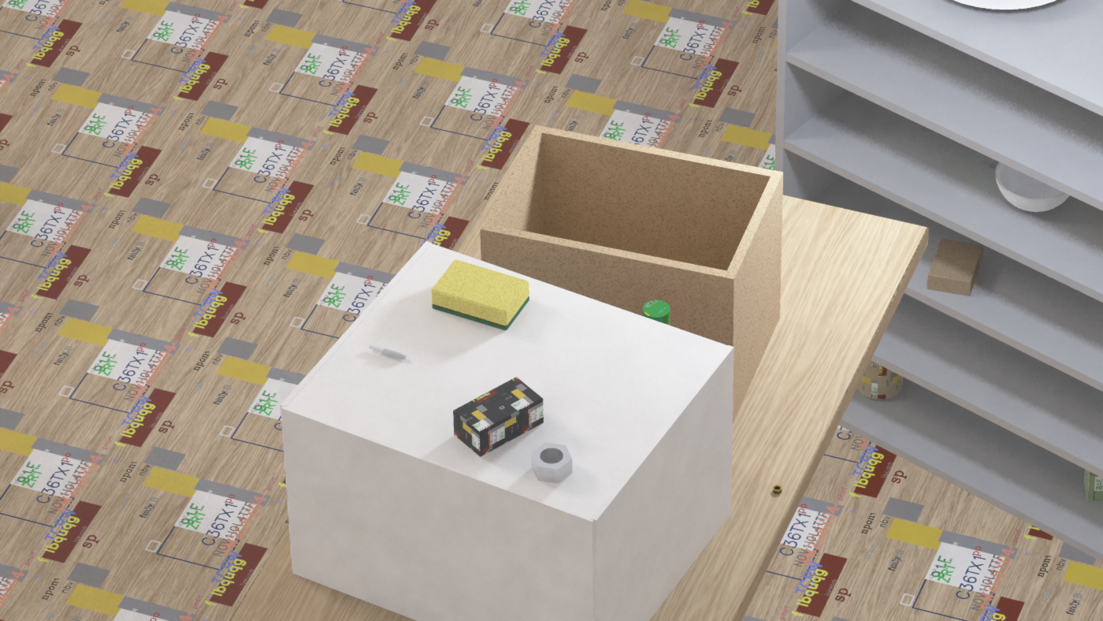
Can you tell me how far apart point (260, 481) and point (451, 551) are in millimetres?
1464

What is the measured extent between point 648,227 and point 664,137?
5.173 feet

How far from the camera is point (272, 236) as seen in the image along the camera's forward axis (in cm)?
678.6

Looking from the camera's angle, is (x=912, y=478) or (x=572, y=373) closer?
(x=572, y=373)

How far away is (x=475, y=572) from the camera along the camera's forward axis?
494.6cm

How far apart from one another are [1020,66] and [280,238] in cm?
138.7

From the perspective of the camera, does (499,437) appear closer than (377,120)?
Yes

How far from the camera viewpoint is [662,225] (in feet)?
17.641

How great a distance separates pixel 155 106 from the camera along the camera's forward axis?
23.060 feet

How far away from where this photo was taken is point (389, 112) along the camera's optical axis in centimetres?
701.0

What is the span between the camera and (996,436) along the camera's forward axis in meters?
6.407

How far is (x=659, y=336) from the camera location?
197.91 inches

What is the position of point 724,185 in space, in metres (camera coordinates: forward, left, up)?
(5.308, -0.200, 0.144)

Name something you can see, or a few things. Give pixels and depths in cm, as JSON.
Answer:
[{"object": "plug", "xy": [389, 352], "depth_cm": 500.2}, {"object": "box", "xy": [498, 416], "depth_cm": 487.6}]

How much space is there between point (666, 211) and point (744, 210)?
0.317 ft

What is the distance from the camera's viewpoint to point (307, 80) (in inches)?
278.45

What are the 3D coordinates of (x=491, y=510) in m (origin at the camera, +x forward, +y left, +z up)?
(4.872, 0.064, -0.212)

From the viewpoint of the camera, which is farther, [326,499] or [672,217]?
[672,217]
